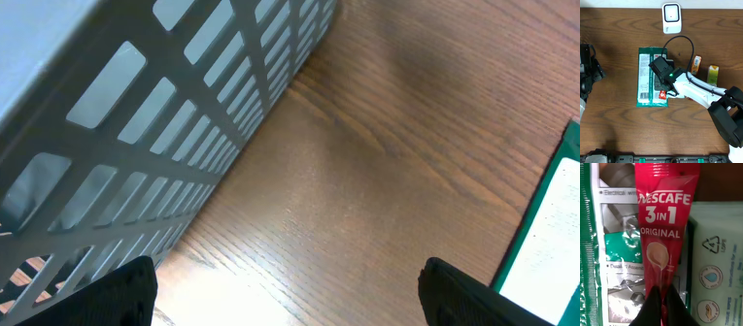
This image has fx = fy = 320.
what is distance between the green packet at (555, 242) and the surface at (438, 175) 10.9cm
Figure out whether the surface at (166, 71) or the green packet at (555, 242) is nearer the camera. The surface at (166, 71)
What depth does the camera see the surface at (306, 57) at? 29.8cm
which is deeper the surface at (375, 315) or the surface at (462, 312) The surface at (375, 315)
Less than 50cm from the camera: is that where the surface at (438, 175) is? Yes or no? Yes
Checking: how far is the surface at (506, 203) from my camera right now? 29.5cm
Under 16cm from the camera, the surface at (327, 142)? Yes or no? No
